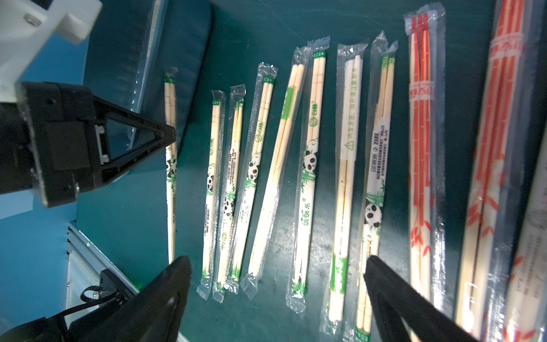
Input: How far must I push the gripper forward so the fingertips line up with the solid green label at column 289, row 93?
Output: about 0.125 m
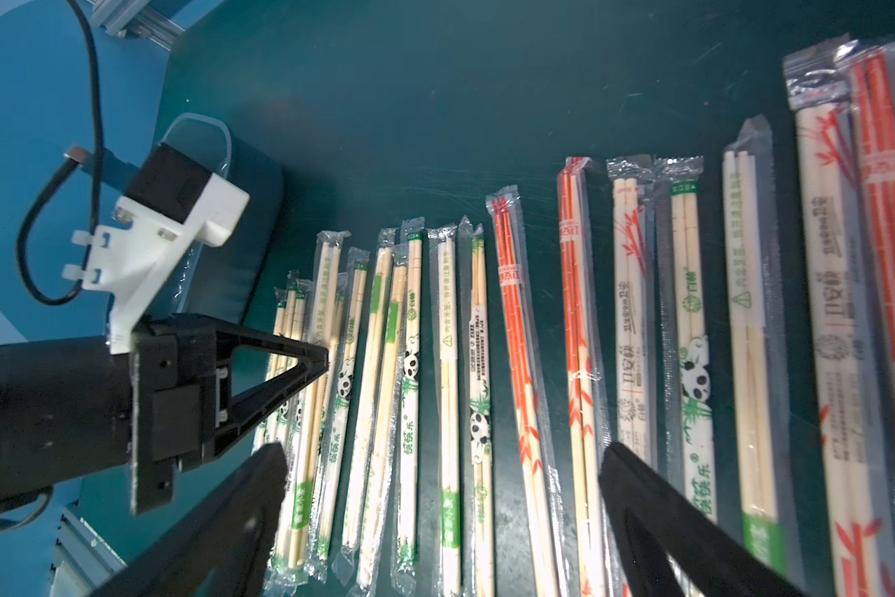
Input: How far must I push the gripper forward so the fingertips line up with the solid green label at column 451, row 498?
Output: about 0.070 m
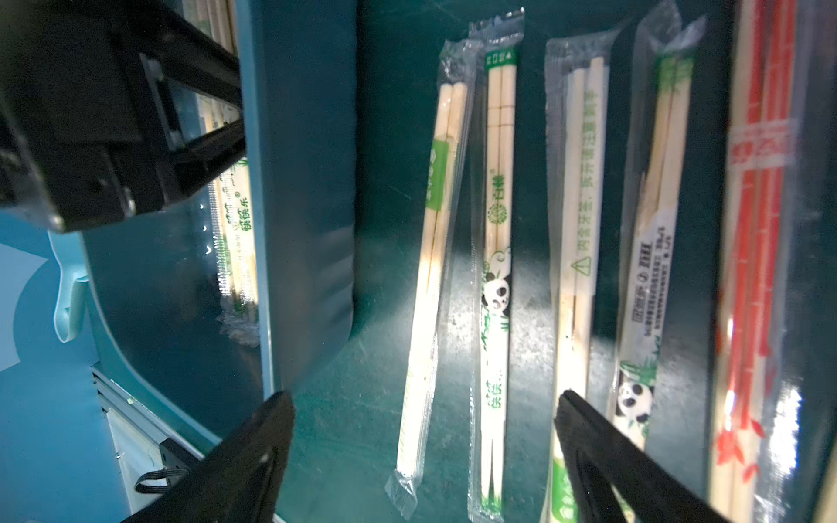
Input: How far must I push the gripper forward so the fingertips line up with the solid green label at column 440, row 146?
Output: about 0.068 m
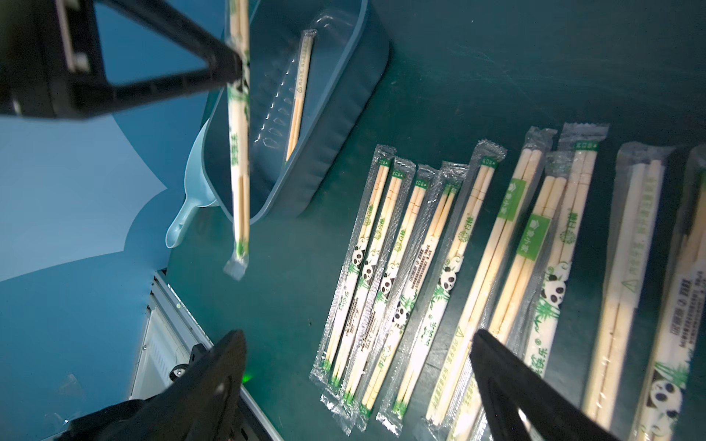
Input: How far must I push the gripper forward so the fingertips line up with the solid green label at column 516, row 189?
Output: about 0.100 m
